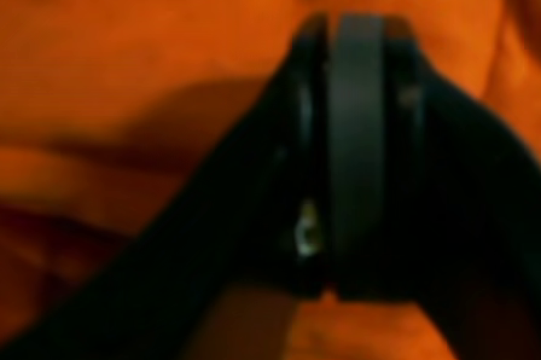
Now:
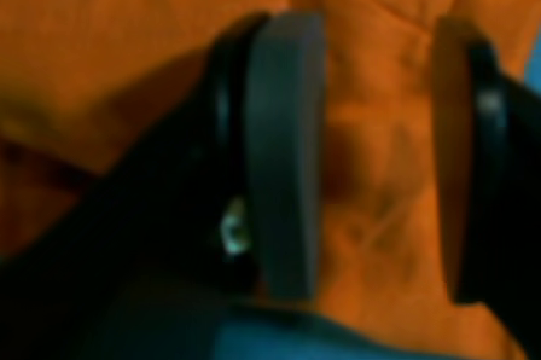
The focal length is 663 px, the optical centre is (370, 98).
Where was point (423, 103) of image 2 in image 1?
hidden
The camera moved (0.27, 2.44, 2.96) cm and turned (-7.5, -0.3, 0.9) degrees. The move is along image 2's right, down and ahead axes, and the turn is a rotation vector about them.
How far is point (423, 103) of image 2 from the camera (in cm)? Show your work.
Same point in image 1: hidden, so can't triangulate
Depth ≈ 14.3 cm
